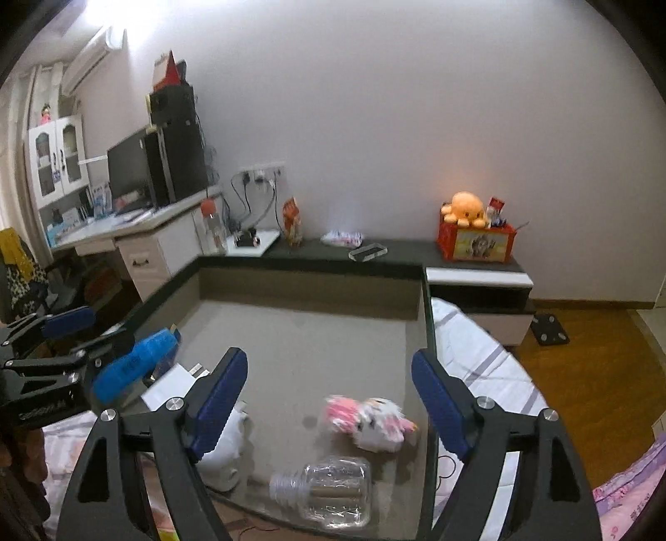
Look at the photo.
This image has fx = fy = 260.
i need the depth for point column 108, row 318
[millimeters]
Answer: About 1483 millimeters.
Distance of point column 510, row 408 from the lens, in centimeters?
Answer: About 15.0 centimeters.
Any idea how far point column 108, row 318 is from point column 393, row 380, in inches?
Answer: That's roughly 87.9 inches.
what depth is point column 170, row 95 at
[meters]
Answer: Around 0.738 meters.
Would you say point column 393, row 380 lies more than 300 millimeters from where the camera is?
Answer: no
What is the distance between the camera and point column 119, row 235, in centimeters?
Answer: That's 82.2 centimeters.
